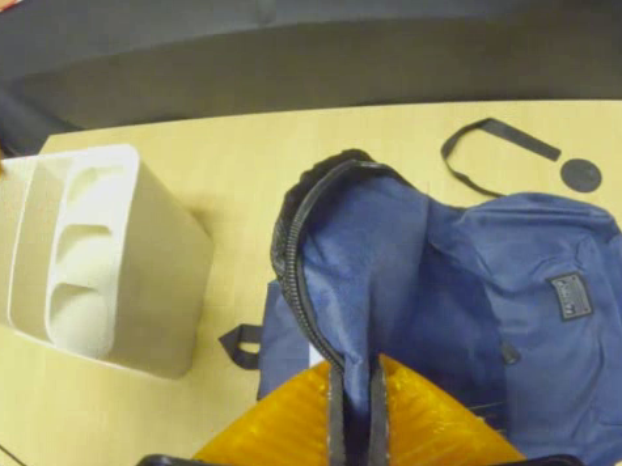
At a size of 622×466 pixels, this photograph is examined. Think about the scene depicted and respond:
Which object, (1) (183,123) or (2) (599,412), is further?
(1) (183,123)

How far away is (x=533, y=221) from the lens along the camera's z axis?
1.313 ft

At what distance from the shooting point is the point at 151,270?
428mm

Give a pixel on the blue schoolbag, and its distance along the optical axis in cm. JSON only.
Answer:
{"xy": [517, 314], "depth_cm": 36.9}

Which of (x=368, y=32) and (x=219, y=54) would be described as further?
(x=219, y=54)

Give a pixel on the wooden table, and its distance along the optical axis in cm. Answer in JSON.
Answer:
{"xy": [256, 157], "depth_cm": 64.2}

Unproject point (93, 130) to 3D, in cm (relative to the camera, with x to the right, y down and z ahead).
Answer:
(-47.6, -24.4, 82.8)

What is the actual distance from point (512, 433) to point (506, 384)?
0.054m

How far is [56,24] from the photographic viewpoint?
22.55 inches

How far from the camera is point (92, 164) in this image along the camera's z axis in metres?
0.433

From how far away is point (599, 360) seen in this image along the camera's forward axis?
12.54 inches

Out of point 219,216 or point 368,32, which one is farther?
point 219,216

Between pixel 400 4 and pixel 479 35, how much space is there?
11.3 cm

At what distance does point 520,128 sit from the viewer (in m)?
0.534

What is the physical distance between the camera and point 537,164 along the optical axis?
0.498m

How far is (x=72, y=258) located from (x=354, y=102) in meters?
0.472

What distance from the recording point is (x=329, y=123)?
0.641 meters

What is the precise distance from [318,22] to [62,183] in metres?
0.413

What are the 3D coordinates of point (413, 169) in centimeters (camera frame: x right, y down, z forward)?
(13.4, -9.5, 55.0)
